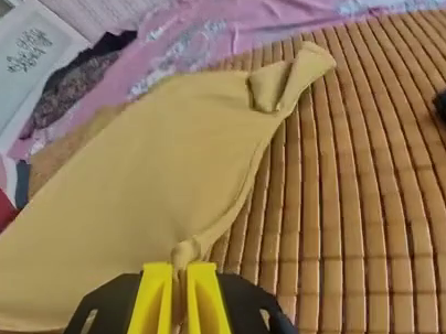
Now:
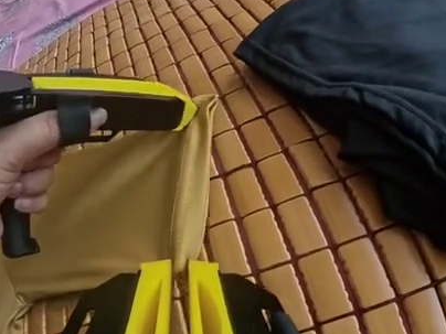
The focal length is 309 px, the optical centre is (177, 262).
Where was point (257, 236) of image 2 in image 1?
[433, 204]
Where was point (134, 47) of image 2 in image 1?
[354, 69]
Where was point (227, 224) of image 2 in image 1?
[417, 194]
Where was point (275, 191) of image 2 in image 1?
[445, 184]
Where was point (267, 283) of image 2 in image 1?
[435, 228]
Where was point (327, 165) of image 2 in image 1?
out of view
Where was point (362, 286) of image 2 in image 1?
out of view
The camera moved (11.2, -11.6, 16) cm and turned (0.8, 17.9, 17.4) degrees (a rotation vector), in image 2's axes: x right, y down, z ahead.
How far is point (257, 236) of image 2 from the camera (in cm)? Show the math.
Match in image 1: (433, 204)
Lens distortion: too large to triangulate
Depth by eye ≈ 19.6 cm
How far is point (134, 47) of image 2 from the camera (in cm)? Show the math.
Match in image 1: (354, 69)
Lens distortion: too large to triangulate
Depth by eye ≈ 33.9 cm
